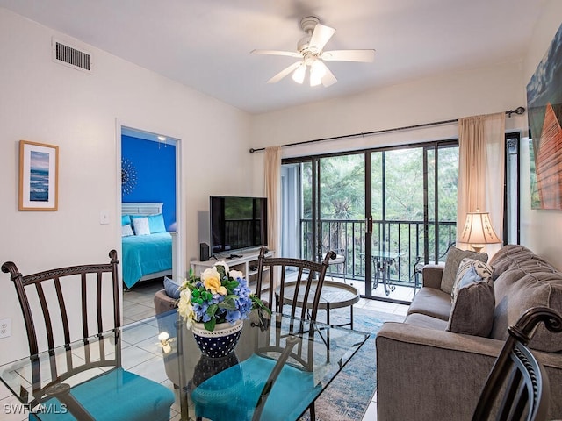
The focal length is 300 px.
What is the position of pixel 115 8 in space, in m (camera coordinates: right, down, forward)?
(-1.23, -1.51, 2.23)

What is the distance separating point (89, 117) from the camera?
2.72 m

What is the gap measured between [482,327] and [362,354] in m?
1.36

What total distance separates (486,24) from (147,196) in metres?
6.01

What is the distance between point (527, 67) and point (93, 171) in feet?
13.6

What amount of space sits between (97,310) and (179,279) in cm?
191

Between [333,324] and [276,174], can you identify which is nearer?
[333,324]

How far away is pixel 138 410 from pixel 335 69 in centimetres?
330

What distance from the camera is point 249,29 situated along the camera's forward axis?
2496 millimetres

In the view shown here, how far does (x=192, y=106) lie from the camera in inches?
149

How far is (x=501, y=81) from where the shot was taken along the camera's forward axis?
311 cm

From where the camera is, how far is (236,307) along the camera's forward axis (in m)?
1.28

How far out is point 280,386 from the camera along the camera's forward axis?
1207 millimetres

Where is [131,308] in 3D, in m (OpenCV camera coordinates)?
(-1.90, 1.24, 3.80)

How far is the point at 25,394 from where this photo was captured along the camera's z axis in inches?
43.2

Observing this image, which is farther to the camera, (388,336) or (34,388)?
(388,336)

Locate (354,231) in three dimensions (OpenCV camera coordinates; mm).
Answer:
(1080, 304, 4418)

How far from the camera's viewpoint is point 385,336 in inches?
56.7

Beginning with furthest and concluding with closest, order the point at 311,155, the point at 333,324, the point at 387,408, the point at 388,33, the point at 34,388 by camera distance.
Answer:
1. the point at 311,155
2. the point at 333,324
3. the point at 388,33
4. the point at 387,408
5. the point at 34,388

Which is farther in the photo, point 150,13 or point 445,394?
point 150,13

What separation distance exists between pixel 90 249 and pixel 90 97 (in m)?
1.38

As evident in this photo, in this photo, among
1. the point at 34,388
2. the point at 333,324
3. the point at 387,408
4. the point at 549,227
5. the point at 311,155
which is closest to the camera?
the point at 34,388

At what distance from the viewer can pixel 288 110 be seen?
4.50 metres
